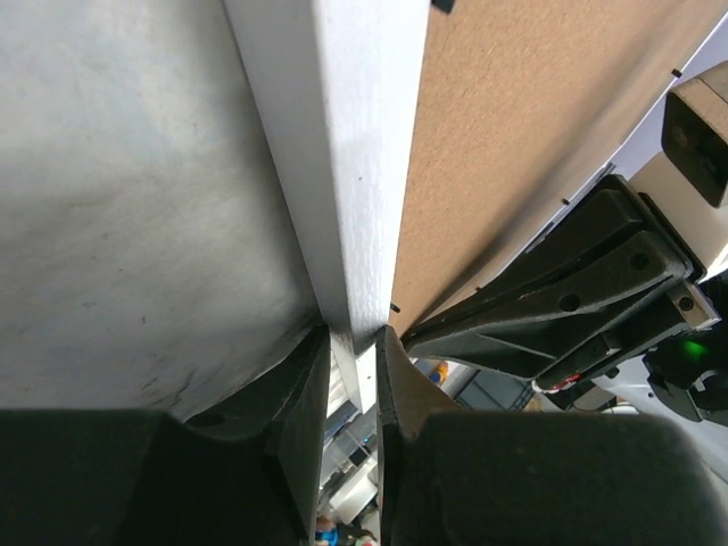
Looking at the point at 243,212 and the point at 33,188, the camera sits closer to the point at 33,188.
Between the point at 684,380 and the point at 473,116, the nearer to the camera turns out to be the point at 473,116.
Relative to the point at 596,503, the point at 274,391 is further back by 2.3 inches.
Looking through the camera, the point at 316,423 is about 4.4 inches away.
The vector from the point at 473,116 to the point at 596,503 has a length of 4.5 inches.
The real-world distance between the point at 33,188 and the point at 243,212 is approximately 1.3 inches.
